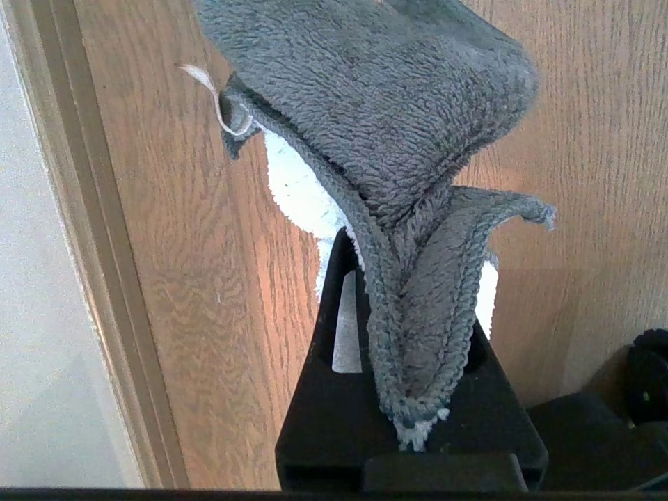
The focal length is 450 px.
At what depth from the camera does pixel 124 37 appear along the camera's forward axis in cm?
41.6

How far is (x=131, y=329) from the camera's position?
517 mm

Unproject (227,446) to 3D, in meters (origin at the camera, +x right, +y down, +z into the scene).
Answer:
(-0.147, 0.272, 0.625)

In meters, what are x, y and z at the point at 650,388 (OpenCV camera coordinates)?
(0.323, 0.141, 0.445)

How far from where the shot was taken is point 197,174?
18.38 inches

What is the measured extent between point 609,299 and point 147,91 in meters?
0.522

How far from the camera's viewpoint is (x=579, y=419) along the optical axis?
1.407 feet

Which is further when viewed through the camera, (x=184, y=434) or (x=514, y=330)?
(x=184, y=434)

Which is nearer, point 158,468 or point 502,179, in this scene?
point 502,179

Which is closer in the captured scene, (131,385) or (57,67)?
(57,67)

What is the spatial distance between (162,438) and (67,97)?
0.426m

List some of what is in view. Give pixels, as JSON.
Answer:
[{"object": "soft cloth", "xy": [381, 126]}]

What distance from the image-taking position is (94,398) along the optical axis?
18.72 inches

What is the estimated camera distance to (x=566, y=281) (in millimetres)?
477

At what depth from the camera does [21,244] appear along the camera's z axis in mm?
378

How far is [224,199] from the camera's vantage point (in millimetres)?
477

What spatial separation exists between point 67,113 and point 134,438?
0.371m

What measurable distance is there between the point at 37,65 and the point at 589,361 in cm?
62.6
